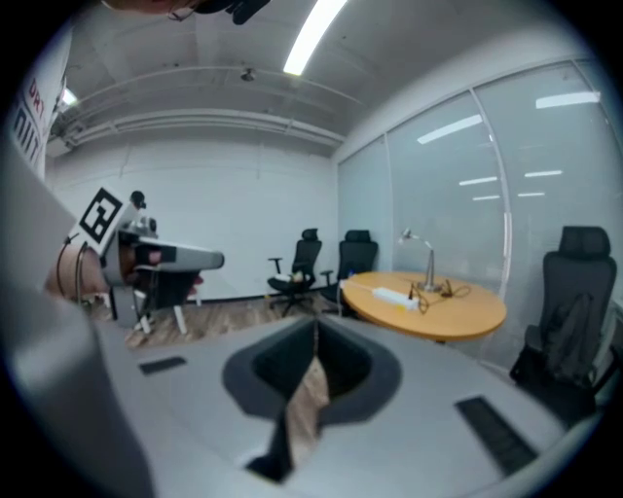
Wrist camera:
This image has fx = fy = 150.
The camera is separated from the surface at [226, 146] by 1.9m.
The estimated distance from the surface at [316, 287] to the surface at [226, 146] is 2.9m.
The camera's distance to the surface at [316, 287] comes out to 2.6m.
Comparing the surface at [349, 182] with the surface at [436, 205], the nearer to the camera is the surface at [436, 205].
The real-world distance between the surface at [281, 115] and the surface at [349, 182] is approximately 1.7m.
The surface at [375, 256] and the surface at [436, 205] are 0.9m apart.
